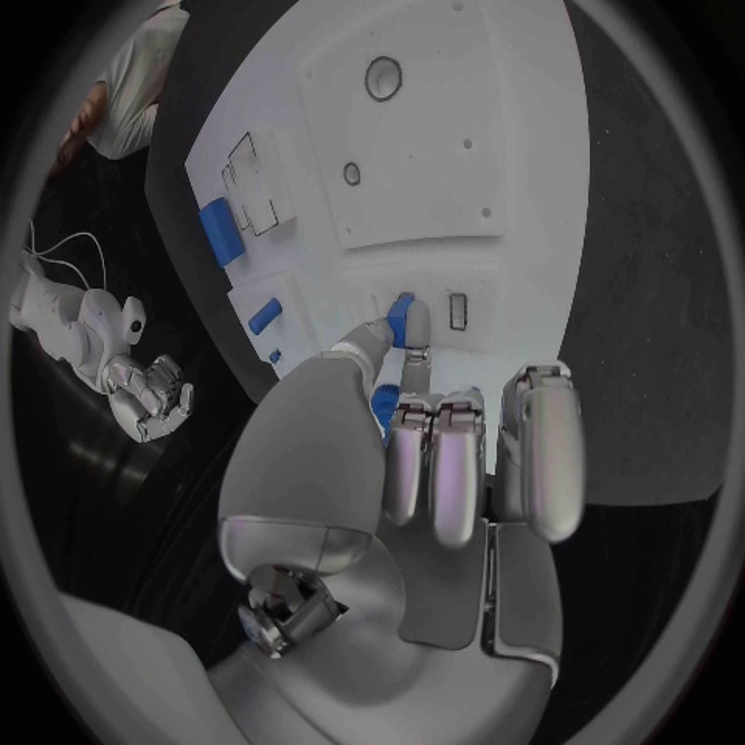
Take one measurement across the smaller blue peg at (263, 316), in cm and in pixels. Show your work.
Physical span ≈ 3.8 cm
Edge pixels: (250, 329), (280, 302)
Apparent span = √((280 − 250)² + (329 − 302)²) = 40 px
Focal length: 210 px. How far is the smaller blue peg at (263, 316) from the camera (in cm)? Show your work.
Depth = focal length × physical span / apparent span = 210 × 3.8 / 40 = 19.9 cm
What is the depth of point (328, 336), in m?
0.21
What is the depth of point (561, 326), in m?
0.10
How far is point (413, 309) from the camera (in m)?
0.13
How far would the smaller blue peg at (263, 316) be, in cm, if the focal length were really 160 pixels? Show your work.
Depth = focal length × physical span / apparent span = 160 × 3.8 / 40 = 15.2 cm
